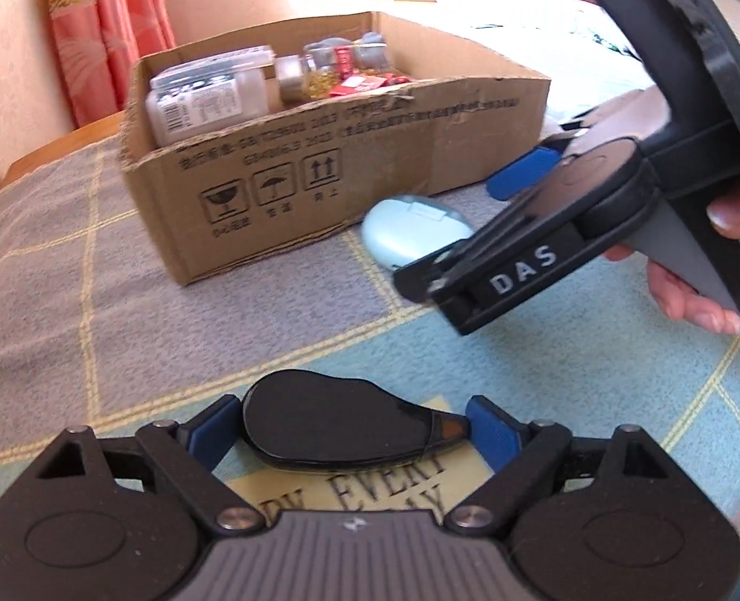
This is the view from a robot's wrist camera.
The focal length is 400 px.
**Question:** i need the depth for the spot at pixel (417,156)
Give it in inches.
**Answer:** That's 8.1 inches.

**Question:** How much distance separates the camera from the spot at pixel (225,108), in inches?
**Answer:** Looks like 9.4 inches.

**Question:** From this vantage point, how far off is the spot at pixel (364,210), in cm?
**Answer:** 21.9 centimetres.

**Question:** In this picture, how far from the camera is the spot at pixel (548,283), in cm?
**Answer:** 11.1 centimetres from the camera.

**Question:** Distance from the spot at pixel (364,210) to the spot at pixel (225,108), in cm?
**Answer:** They're about 12.7 centimetres apart.

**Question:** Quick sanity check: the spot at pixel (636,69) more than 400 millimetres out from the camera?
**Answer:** yep

